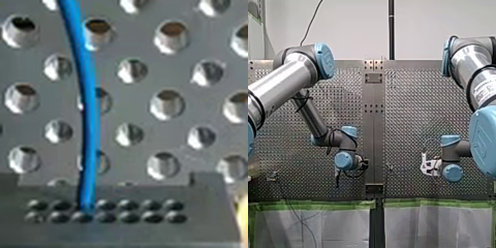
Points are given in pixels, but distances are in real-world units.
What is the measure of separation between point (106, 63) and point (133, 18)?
0.59 inches

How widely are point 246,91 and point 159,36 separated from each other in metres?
0.03

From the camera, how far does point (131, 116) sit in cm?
21.0

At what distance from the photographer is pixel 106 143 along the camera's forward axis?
21.5cm

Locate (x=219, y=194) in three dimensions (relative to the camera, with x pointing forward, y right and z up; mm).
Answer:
(126, 16, -12)

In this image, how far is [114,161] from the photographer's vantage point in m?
0.22

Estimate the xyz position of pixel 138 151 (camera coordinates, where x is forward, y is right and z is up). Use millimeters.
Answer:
(216, 4, -8)

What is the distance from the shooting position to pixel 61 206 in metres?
0.12

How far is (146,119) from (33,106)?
3.2cm

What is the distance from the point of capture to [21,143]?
215 mm

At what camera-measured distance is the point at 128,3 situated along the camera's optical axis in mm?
195

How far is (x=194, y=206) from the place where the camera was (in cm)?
12.3

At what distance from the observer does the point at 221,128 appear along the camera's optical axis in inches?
8.32

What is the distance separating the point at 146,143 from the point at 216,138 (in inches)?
0.78

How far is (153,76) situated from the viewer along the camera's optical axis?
0.667 feet

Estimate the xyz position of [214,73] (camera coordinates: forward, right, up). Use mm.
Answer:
(205, 24, 14)
